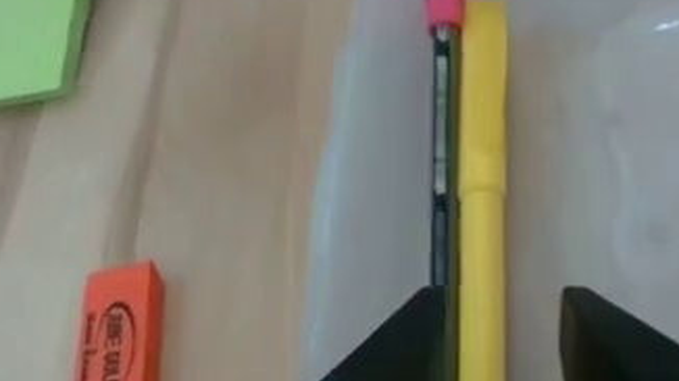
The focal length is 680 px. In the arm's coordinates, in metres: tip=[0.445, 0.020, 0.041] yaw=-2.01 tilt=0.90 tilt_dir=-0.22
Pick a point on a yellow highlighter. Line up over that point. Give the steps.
Yellow highlighter: pixel (482, 269)
Where the gripper would land: (539, 376)
Offset right in the picture ≈ -0.011 m
Offset up in the picture ≈ 0.023 m
Picture right, in the arm's axes = (cos(yaw), sin(yaw)) = (cos(-2.01), sin(-2.01)) = (-0.425, -0.905)
Picture up, in the arm's axes = (-sin(yaw), cos(yaw)) = (0.905, -0.425)
Move = offset right × picture right + offset up × picture up = -0.011 × (-0.425, -0.905) + 0.023 × (0.905, -0.425) = (0.025, 0.000) m
Target = tip + move = (0.445, 0.020) + (0.025, 0.000) = (0.470, 0.020) m
Length of the move = √(0.025² + 0.000²) = 0.025 m
Lined up already (within 0.02 m)? 0.025 ≥ 0.02, so no
